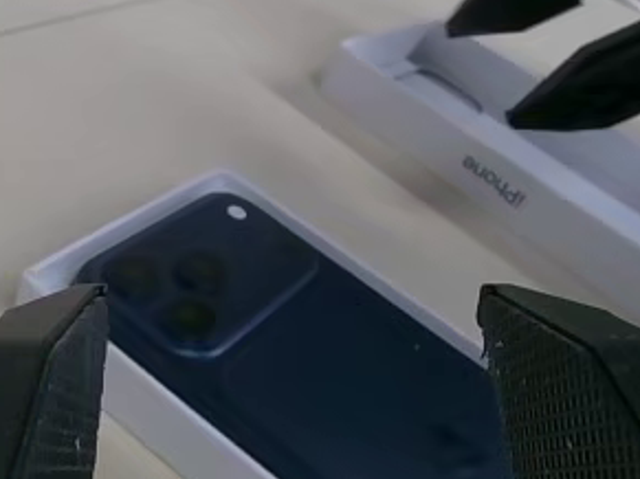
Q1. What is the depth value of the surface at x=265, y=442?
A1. Depth: 19.9 centimeters.

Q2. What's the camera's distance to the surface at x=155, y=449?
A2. Depth: 20.4 centimeters.

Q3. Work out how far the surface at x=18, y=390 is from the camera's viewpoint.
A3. 7.1 centimeters.

